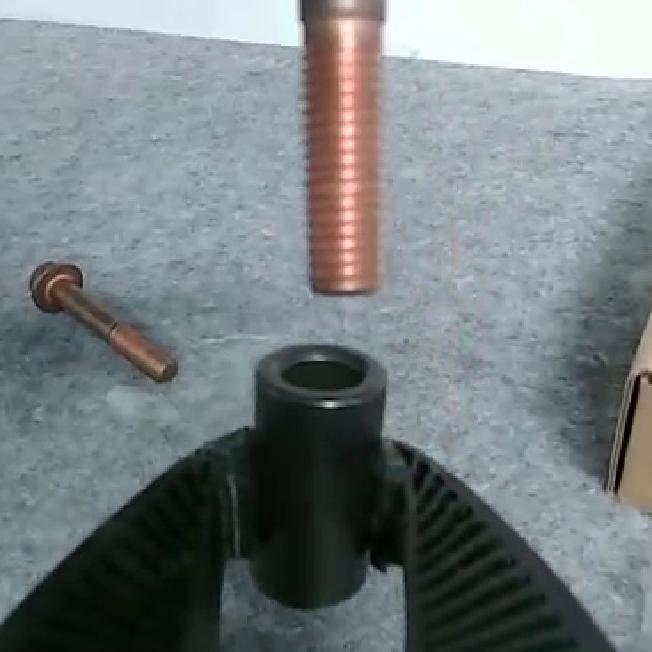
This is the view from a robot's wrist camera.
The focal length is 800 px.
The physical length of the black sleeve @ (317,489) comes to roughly four centimetres.
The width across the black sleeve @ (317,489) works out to two centimetres.
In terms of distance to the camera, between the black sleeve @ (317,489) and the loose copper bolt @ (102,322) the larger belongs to the loose copper bolt.
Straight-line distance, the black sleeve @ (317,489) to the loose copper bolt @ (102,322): nineteen centimetres.
